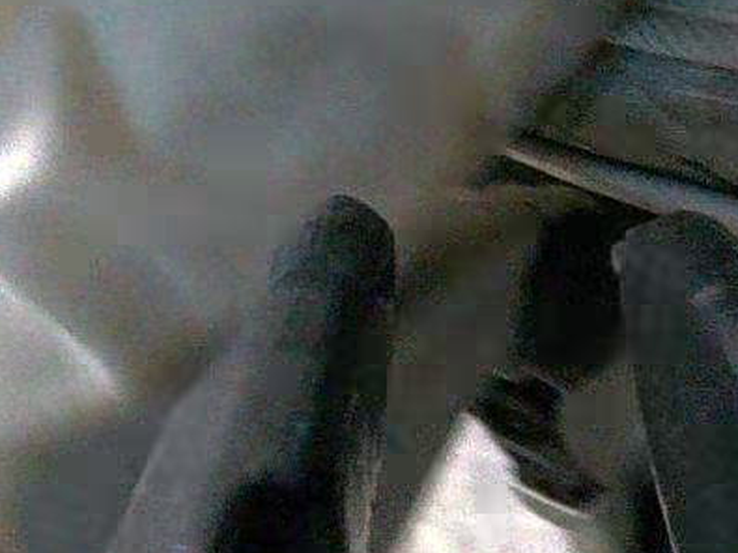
**Question:** How do pixel [626, 81] and pixel [647, 346] compare, which is closer to the camera? Return JSON.
**Answer:** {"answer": "pixel [647, 346]"}

**Question:** What's the distance to pixel [372, 251] from the camera position (cm)? Return JSON.
**Answer:** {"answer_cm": 8.6}

**Question:** Depth of pixel [712, 297] from the viewer (cm)? Return JSON.
**Answer:** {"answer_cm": 7.2}

**Question:** How far back from the lens is pixel [645, 400] (cm)? Return JSON.
**Answer:** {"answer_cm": 8.6}

**Question:** Range to pixel [346, 228] (cm)? Return JSON.
**Answer:** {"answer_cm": 8.9}

**Question:** What's the camera's distance to pixel [292, 268] (cm)? Return JSON.
**Answer:** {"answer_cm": 8.1}

**Question:** Using depth, how far is pixel [372, 251] from pixel [292, 268] (cm)? Return JSON.
**Answer:** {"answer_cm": 1.0}

